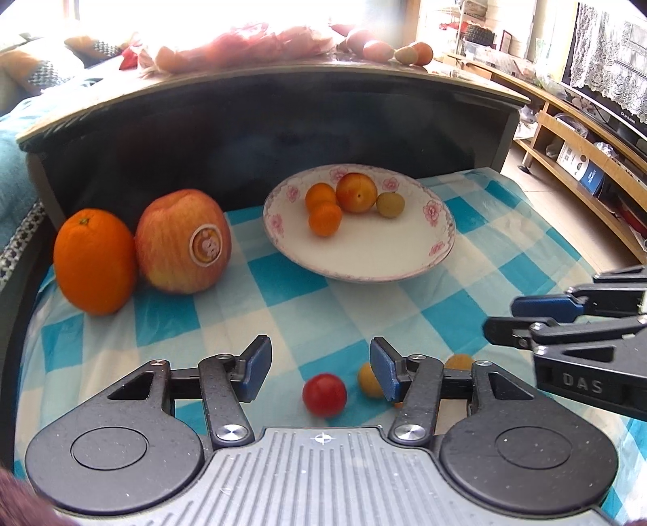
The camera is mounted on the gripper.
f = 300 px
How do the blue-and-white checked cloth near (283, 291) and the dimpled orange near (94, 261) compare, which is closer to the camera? The dimpled orange.
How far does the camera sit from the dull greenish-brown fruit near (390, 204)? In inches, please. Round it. About 12 inches.
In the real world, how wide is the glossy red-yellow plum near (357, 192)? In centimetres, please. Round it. About 4 centimetres.
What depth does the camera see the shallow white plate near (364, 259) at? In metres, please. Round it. About 0.27 metres.
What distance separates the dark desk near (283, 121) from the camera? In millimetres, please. About 272 millimetres.
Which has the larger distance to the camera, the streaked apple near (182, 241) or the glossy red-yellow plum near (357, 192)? The glossy red-yellow plum.
